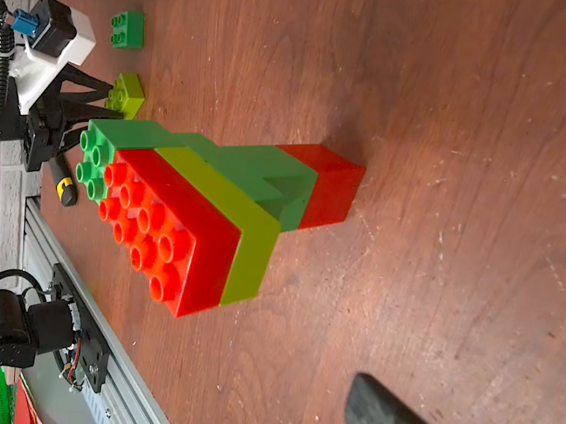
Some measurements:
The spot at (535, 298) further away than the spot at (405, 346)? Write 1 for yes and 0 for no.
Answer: 0
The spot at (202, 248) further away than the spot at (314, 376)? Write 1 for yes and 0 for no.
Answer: 0
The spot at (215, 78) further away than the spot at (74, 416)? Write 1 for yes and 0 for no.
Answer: 0
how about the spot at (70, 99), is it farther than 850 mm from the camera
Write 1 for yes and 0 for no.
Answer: 0
